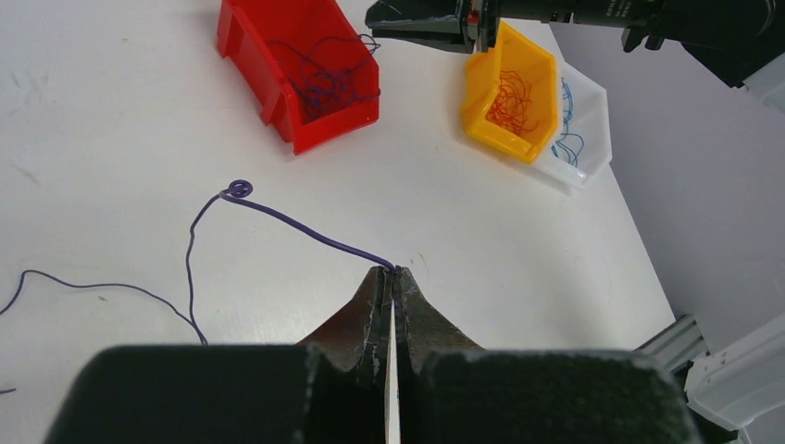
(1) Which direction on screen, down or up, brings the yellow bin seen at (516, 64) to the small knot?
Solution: down
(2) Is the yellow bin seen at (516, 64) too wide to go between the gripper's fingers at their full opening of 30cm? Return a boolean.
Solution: false
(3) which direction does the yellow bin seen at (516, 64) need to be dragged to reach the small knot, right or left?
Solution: left
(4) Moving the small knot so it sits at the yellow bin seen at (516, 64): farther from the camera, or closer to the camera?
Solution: farther
